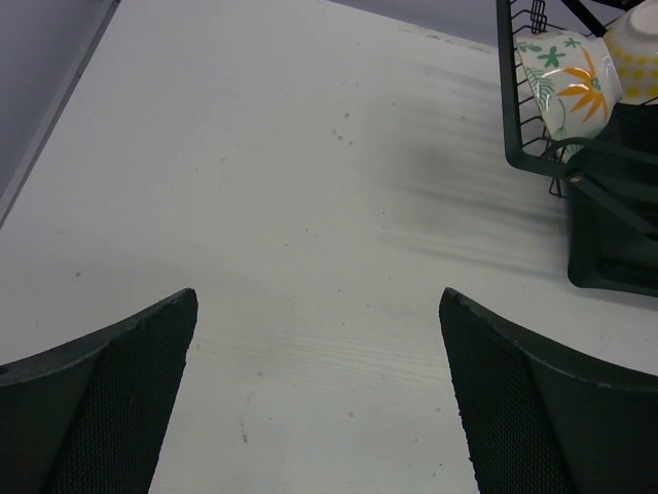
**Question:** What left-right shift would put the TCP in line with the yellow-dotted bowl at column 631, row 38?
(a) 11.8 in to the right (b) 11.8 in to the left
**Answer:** a

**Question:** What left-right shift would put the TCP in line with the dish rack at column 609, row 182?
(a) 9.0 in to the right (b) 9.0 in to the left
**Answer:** a

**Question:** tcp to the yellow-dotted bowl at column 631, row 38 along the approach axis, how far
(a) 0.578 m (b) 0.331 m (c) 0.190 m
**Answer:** b

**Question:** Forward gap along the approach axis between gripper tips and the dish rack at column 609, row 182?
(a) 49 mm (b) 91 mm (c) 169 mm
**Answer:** c

